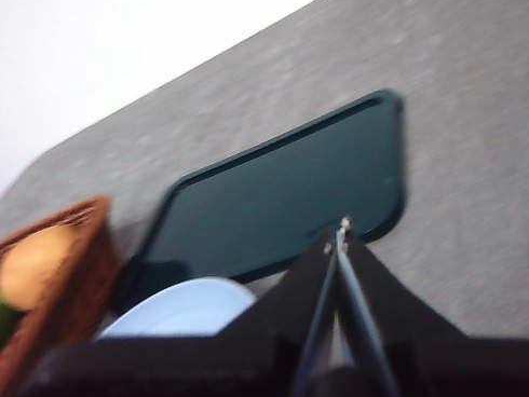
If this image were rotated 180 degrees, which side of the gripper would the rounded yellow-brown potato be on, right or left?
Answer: Right
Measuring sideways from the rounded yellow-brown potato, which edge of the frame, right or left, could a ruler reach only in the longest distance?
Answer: Right
